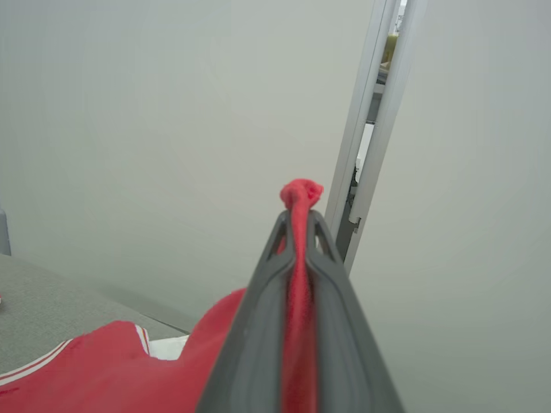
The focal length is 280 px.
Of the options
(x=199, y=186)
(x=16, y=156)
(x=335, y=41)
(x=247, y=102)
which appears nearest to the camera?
(x=335, y=41)

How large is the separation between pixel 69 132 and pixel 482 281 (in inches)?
41.96

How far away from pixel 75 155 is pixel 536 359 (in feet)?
3.984

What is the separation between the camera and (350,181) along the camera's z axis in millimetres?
572

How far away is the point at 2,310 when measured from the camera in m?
0.376

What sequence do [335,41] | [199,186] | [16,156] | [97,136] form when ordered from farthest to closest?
1. [16,156]
2. [97,136]
3. [199,186]
4. [335,41]

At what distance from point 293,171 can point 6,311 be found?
493 mm

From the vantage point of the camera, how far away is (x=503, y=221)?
0.467 m

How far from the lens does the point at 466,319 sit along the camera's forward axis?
1.717ft

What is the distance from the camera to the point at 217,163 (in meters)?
0.658

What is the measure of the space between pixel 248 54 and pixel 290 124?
159mm

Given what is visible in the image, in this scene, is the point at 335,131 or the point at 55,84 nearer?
the point at 335,131

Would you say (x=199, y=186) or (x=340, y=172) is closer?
(x=340, y=172)

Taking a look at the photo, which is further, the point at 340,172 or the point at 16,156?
the point at 16,156

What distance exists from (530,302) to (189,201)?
0.763m

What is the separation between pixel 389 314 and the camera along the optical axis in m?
0.587

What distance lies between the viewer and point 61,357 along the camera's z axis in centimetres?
31.3

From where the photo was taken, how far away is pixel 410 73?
0.486 m

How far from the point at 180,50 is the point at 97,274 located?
0.693m

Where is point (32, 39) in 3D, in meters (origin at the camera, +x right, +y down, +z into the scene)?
(-0.637, -0.437, 0.798)

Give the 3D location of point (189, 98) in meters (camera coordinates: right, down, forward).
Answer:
(-0.186, -0.236, 0.652)

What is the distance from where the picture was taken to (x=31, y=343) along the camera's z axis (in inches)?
12.95

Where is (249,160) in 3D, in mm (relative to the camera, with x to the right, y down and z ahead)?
(-54, -100, 627)
